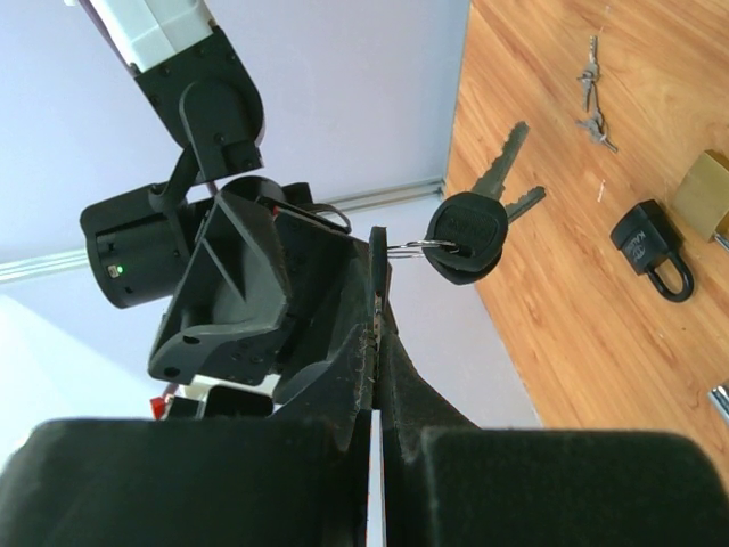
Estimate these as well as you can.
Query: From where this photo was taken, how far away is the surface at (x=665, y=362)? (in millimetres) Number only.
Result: 465
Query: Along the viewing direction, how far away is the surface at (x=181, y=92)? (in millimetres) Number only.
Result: 278
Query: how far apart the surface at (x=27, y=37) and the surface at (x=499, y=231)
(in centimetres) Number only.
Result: 78.0
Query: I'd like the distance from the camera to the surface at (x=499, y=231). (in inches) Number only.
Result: 6.9
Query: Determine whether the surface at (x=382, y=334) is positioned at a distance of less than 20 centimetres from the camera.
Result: Yes
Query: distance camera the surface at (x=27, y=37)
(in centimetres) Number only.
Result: 68.3
